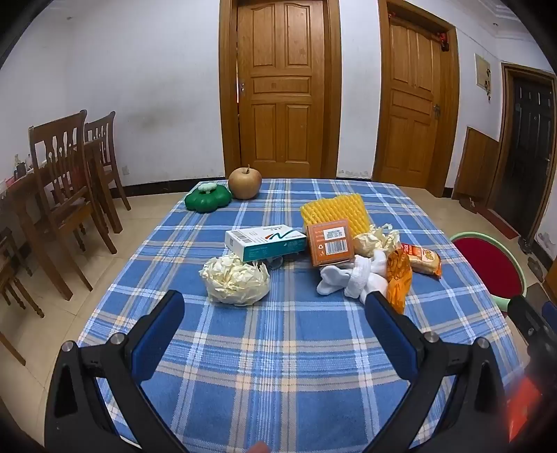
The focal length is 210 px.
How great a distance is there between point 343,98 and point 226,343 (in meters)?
1.82

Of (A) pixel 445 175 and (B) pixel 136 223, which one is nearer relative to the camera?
(B) pixel 136 223

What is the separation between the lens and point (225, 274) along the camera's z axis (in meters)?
0.20

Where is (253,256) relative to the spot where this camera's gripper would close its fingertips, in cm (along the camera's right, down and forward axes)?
(-2.3, -0.7, 9.4)

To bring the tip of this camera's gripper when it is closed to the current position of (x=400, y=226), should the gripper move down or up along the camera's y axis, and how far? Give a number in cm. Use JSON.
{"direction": "up", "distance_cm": 4.1}

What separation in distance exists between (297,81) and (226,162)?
989mm

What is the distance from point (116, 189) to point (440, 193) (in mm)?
3604

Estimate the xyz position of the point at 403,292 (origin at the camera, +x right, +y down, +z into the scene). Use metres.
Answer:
(0.129, 0.063, 0.183)

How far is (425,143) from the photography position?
1.76 meters

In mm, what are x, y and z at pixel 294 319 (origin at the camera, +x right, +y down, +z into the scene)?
(18, 89, 199)

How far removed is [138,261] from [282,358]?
0.24m

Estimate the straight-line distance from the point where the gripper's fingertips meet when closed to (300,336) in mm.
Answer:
86

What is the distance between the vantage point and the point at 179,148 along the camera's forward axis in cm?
168.8

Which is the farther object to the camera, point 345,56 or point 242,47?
point 242,47

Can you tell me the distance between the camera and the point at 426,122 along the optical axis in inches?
64.35

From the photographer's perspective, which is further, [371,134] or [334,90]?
[371,134]

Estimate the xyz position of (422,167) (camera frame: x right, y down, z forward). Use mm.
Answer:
(1649, -708, 1925)

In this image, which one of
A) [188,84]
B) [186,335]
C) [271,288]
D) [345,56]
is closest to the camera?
[186,335]

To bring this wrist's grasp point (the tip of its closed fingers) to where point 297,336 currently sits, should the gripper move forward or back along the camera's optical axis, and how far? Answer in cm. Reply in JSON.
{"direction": "forward", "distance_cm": 5.2}

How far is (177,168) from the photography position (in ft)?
5.88

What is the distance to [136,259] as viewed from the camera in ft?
0.89

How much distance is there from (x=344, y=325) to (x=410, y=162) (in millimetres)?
2363

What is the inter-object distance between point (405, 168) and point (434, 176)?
39.8 cm

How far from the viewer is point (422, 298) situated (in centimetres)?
20.7

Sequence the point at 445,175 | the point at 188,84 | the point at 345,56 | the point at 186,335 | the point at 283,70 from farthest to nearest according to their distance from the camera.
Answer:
1. the point at 445,175
2. the point at 283,70
3. the point at 188,84
4. the point at 345,56
5. the point at 186,335

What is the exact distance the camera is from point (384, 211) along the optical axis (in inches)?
15.51

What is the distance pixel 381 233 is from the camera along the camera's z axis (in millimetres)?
245
